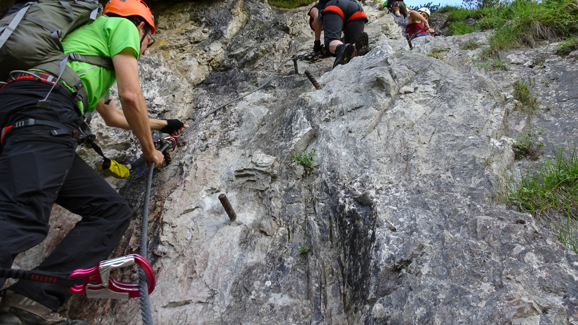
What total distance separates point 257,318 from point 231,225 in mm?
898

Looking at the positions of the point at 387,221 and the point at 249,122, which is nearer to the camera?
the point at 387,221

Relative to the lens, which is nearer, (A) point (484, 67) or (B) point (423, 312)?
(B) point (423, 312)

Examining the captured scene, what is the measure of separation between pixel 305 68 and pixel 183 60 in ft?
6.62

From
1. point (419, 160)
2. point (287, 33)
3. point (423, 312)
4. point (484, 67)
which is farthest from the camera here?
point (287, 33)

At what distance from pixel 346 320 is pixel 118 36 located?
8.69ft

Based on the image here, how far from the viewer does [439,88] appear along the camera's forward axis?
3.70 meters

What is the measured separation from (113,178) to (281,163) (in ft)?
6.48

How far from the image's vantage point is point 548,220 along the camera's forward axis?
219cm

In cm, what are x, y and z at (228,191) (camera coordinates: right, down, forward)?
(-57, 28, 337)

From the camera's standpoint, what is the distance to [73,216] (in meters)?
3.48

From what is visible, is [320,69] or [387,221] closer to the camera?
[387,221]

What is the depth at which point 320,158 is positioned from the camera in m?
3.36

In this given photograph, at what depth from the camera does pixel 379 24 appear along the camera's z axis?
7.43 meters

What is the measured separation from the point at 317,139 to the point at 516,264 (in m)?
2.13

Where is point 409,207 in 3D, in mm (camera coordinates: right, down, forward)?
(858, 315, 2467)

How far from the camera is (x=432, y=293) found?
1901 millimetres

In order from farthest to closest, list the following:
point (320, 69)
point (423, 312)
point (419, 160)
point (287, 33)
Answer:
point (287, 33), point (320, 69), point (419, 160), point (423, 312)

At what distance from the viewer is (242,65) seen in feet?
20.0

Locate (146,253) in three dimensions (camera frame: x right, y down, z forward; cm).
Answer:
(-123, 79, 311)

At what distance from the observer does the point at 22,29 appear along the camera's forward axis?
2482 mm

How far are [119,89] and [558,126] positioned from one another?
387cm

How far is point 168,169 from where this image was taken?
396 centimetres
